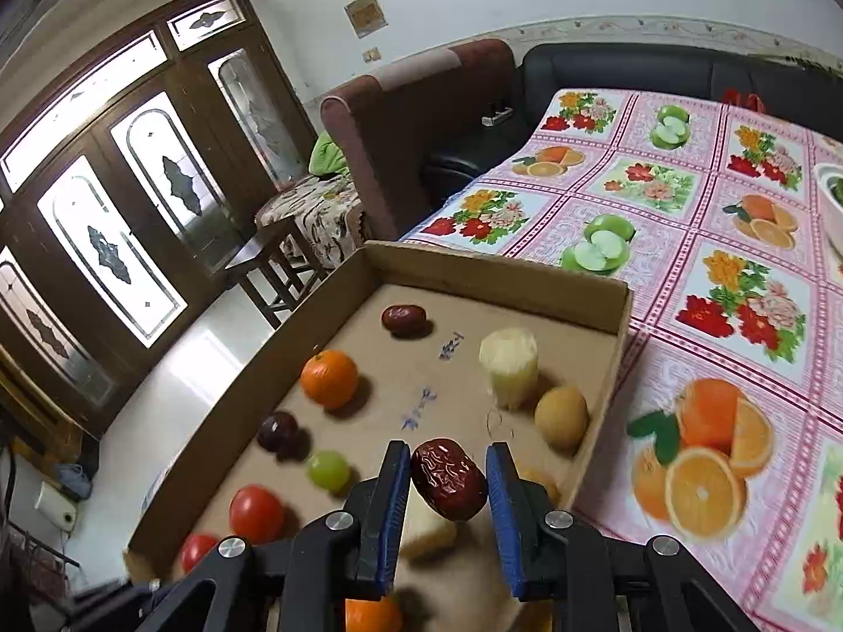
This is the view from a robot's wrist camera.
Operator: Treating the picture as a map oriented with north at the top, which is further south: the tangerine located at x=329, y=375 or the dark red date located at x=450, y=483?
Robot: the dark red date
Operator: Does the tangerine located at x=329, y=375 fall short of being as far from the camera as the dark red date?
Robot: no
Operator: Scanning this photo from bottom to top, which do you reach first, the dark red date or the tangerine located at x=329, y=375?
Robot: the dark red date
